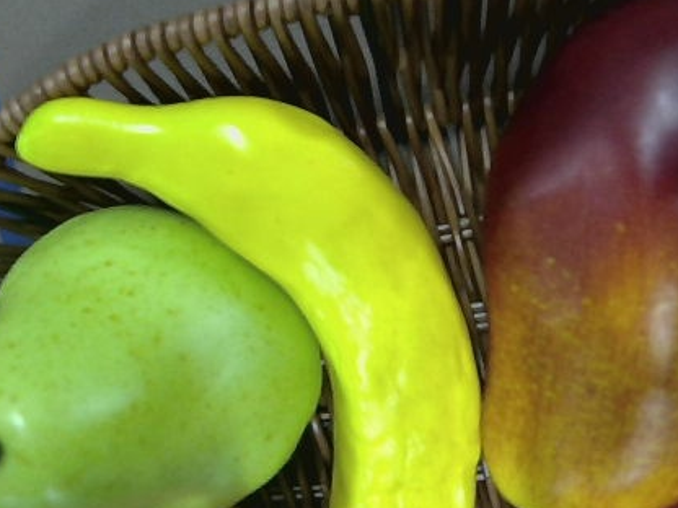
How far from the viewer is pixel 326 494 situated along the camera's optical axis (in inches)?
8.51

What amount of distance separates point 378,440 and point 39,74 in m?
0.132

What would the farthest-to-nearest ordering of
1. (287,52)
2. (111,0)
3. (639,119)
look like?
(111,0) → (287,52) → (639,119)

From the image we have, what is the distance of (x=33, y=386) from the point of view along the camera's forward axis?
135 mm

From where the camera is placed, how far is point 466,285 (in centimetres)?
19.9

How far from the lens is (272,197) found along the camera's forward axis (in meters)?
0.153

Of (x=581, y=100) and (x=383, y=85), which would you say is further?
(x=383, y=85)

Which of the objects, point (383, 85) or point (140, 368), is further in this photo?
point (383, 85)

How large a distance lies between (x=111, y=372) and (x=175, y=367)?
0.012m

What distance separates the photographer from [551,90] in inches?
5.92

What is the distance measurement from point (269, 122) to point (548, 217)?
59mm

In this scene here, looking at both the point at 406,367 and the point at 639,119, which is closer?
the point at 639,119

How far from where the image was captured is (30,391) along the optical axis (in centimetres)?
13.4

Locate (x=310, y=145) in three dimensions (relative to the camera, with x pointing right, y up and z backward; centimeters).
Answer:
(-0.6, 2.2, -15.4)

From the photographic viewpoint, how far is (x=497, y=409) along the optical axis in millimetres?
169

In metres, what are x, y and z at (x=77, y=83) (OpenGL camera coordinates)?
(-0.056, 0.036, -0.158)

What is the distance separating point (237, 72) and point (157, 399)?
7.2cm

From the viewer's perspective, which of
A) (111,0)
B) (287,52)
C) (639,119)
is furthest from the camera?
(111,0)

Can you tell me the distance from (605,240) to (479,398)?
0.053 m

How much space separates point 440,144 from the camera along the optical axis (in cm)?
19.1

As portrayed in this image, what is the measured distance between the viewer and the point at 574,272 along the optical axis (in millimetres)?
145

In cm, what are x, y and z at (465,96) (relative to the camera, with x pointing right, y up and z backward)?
(3.1, 3.9, -18.6)

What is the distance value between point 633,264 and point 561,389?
0.101 feet
